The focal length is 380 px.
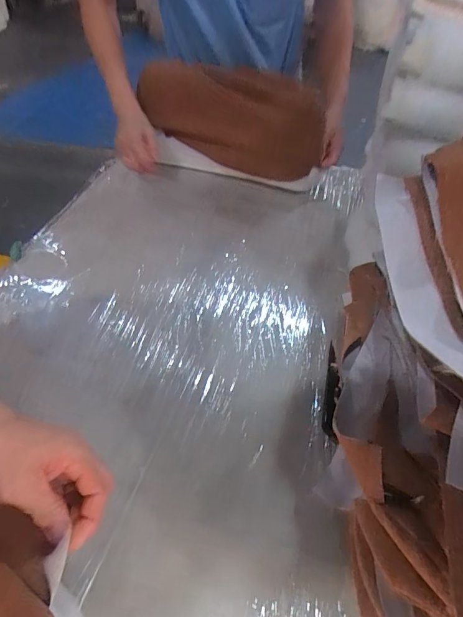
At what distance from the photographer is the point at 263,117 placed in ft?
2.639

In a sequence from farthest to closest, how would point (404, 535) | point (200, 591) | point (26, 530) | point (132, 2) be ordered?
point (132, 2), point (200, 591), point (26, 530), point (404, 535)

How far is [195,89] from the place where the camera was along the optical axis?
0.821m

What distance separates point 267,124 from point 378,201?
0.541 m

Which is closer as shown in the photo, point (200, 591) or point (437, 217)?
point (437, 217)

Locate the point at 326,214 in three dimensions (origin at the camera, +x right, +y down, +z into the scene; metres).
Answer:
(0.207, -0.204, 0.821)

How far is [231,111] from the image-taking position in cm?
81.6

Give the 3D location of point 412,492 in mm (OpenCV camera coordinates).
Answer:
(131, 133, 273)

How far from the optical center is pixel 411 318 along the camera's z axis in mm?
279

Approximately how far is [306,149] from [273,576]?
0.788 m

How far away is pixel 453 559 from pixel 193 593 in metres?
0.268

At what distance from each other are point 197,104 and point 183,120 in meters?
0.056

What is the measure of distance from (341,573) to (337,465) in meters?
0.119

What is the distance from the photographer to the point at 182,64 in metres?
0.807

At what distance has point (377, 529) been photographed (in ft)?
0.929

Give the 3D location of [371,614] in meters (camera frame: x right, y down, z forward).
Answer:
(0.115, 0.252, 0.310)

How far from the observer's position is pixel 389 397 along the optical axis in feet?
1.132

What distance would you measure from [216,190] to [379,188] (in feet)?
2.086

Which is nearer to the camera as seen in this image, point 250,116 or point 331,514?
point 331,514

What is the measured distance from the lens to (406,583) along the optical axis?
9.89 inches

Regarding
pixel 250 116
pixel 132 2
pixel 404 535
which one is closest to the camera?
pixel 404 535

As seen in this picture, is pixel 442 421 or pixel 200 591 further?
pixel 200 591

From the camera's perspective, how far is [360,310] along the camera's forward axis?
42.7 centimetres
